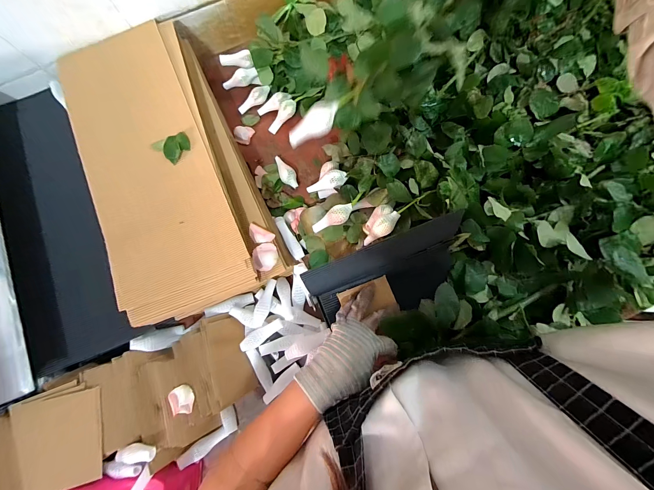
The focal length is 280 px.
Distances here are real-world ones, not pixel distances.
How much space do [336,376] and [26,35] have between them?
0.81 m

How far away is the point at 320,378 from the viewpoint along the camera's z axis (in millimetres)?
327

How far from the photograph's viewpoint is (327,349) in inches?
14.01

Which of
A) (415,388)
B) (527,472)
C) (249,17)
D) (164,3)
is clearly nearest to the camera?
(527,472)

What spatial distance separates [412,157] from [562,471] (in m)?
0.46

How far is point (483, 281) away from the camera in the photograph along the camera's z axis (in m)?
0.41

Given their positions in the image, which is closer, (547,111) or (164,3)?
(547,111)

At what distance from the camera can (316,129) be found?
1.260 feet

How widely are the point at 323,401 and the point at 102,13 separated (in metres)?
0.78

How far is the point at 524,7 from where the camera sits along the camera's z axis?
0.57 m

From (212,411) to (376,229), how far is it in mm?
422

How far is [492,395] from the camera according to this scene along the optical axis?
229 mm

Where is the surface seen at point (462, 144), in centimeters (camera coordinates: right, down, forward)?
(24.6, -18.3, 49.9)

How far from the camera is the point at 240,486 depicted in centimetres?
30.7

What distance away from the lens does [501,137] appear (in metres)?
0.50

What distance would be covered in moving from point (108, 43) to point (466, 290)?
2.672 ft

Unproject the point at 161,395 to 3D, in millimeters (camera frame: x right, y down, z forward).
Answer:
(-284, 259, 475)

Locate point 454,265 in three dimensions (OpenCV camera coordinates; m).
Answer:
(0.194, 0.032, 0.422)

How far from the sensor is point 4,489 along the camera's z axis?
0.43m

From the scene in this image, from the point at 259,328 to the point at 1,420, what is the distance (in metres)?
0.40

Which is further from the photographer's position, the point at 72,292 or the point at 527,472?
the point at 72,292

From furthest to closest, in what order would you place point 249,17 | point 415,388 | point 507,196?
1. point 249,17
2. point 507,196
3. point 415,388

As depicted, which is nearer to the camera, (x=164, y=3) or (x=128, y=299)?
(x=128, y=299)
